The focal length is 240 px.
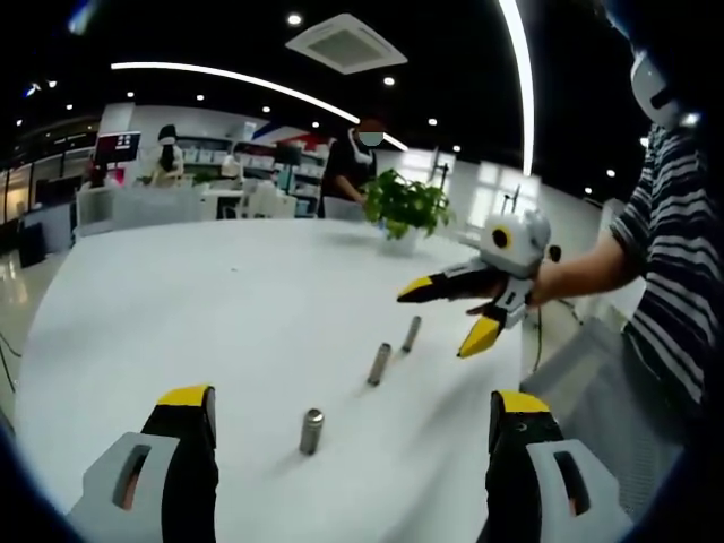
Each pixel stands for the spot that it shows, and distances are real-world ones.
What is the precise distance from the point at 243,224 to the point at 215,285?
0.646 metres

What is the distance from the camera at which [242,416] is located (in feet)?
0.592

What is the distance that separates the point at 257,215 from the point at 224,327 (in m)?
2.700

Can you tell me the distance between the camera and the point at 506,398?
87mm

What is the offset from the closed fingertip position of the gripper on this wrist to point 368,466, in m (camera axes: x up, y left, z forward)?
(-0.103, -0.005, 0.046)

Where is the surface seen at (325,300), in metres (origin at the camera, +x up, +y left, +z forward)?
(-0.038, 0.064, 0.449)

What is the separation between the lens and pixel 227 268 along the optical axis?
1.595ft

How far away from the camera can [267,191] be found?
2626mm

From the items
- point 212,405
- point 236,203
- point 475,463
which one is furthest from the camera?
point 236,203

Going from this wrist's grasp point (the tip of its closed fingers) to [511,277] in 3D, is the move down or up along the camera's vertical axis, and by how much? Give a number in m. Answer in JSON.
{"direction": "up", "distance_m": 0.062}

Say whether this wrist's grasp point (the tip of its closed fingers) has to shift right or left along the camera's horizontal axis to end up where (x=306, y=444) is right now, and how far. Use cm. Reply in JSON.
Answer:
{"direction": "left", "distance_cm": 4.7}

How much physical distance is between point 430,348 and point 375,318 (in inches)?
4.47

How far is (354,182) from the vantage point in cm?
144.9

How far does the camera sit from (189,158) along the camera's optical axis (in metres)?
3.194

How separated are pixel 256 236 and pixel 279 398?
70.7 cm

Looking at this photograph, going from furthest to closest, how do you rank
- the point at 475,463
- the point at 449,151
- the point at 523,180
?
the point at 449,151 > the point at 523,180 > the point at 475,463

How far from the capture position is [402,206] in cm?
86.6

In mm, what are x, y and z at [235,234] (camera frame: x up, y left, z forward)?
(167, 448, 781)

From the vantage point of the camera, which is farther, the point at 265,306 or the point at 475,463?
the point at 265,306

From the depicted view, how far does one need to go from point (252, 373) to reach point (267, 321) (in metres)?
0.113

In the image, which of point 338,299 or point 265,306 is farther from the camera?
point 338,299

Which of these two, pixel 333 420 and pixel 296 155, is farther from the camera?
pixel 296 155

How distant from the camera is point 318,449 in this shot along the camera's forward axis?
17.0cm

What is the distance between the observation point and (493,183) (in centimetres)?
372.6

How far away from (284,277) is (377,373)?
330 millimetres

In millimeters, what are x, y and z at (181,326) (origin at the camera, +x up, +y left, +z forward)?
(-65, 252, 268)

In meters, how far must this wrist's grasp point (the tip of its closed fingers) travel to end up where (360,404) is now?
0.138
